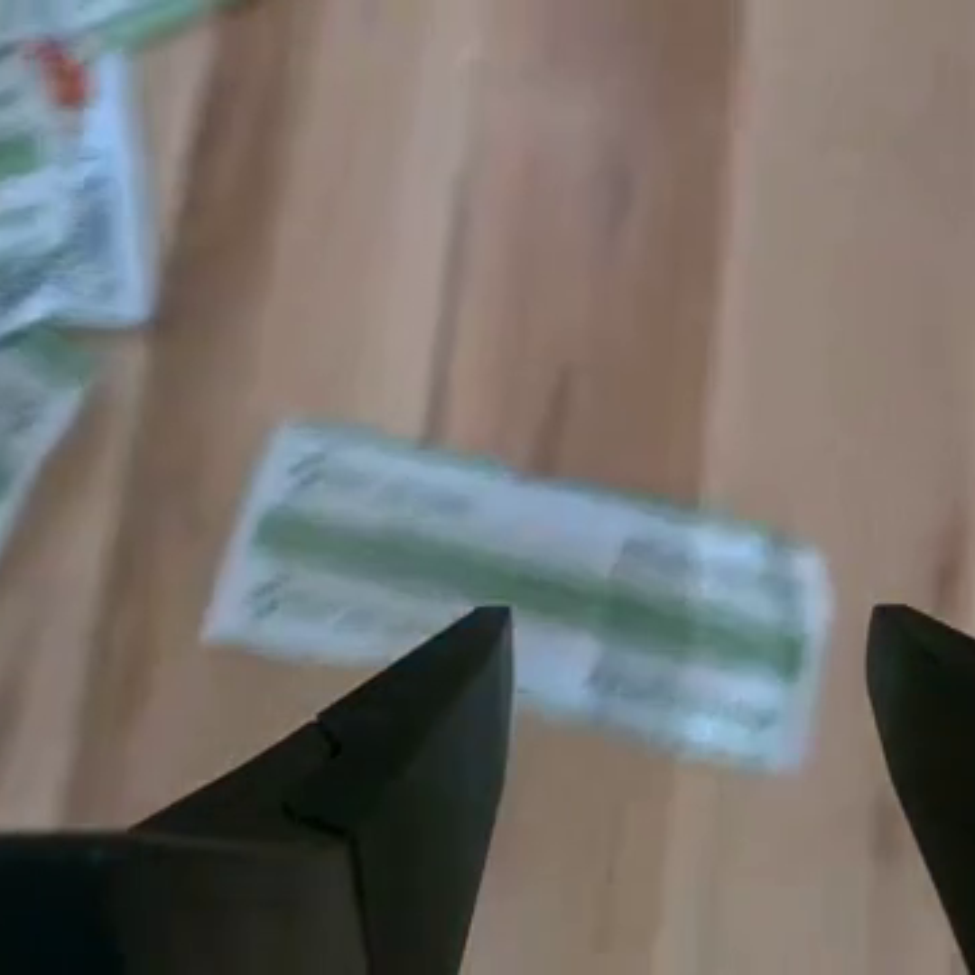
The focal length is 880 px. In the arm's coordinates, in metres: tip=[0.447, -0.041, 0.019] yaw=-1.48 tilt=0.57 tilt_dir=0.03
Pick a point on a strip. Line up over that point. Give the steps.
Strip: pixel (524, 586)
Where the gripper would land: (684, 644)
Offset right in the picture ~ -0.024 m
Offset up in the picture ~ 0.008 m
Picture right, in the arm's axes = (cos(yaw), sin(yaw)) = (cos(-1.48), sin(-1.48)) = (0.091, -0.996)
Picture up, in the arm's axes = (-sin(yaw), cos(yaw)) = (0.996, 0.091)
Move = offset right * picture right + offset up * picture up = -0.024 * (0.091, -0.996) + 0.008 * (0.996, 0.091) = (0.006, 0.025) m
Target = tip + move = (0.447, -0.041) + (0.006, 0.025) = (0.453, -0.016) m
Distance to move = sqrt(0.006**2 + 0.025**2) = 0.026 m
Lined up before the move (within 0.02 m)? 0.026 >= 0.02, so no
